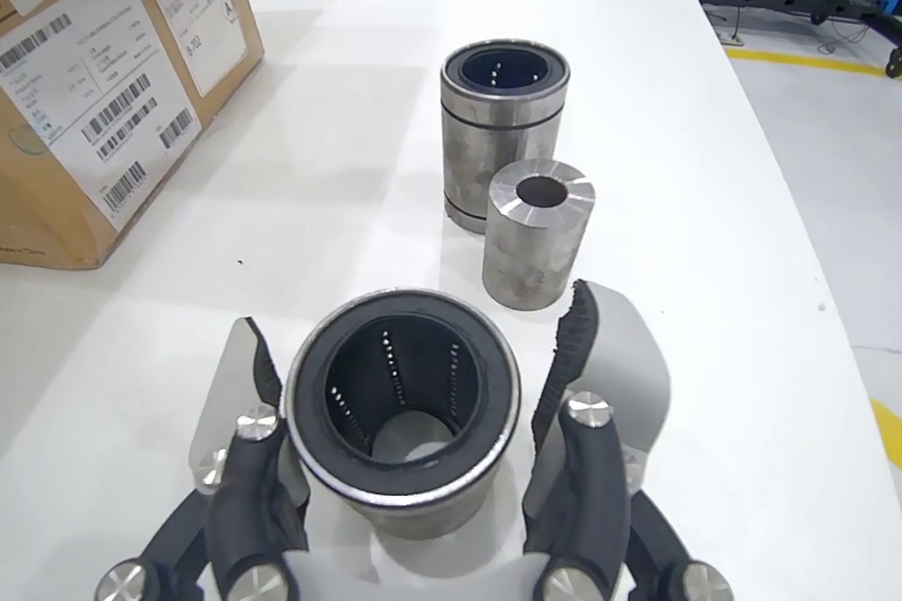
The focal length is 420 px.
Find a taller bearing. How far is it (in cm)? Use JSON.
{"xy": [503, 128], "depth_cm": 15.9}
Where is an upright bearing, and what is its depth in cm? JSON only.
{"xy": [402, 411], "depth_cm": 14.6}
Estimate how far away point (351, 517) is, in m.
0.137
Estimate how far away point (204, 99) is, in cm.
27.5
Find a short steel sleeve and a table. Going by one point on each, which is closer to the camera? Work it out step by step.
Short steel sleeve: pixel (538, 235), depth ~ 14.4 cm
Table: pixel (327, 84), depth ~ 30.7 cm
Comparison: 14.4 < 30.7
Closer to the camera: short steel sleeve
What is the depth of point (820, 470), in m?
0.132
